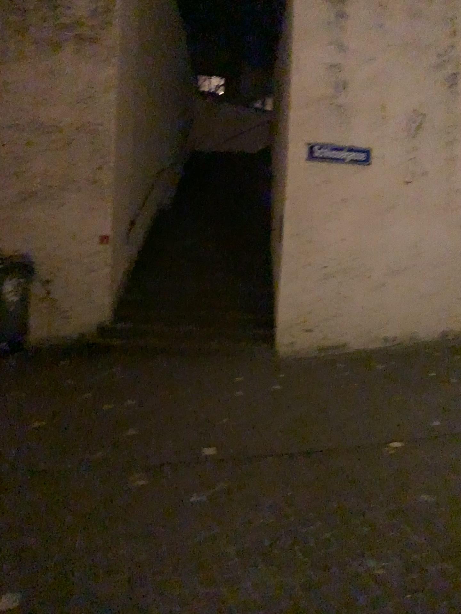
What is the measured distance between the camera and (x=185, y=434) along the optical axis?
412 cm

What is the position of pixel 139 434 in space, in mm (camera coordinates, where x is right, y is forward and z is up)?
(-726, 4098, -1077)

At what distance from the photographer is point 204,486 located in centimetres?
320

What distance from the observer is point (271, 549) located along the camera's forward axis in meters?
2.51

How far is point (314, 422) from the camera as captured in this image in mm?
4418

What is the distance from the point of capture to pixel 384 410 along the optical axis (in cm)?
468

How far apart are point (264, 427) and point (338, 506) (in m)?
1.39

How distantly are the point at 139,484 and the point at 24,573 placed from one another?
992 millimetres

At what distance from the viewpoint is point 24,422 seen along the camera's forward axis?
4.33m

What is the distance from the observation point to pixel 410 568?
2.38 meters

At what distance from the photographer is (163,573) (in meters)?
2.32

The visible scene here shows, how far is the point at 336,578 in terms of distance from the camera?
7.50 ft

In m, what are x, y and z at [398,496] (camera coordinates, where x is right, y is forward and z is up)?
(1.02, 3.08, -1.18)

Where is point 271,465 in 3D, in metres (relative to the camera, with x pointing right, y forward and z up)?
(0.29, 3.54, -1.15)

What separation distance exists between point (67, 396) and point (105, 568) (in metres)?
2.84
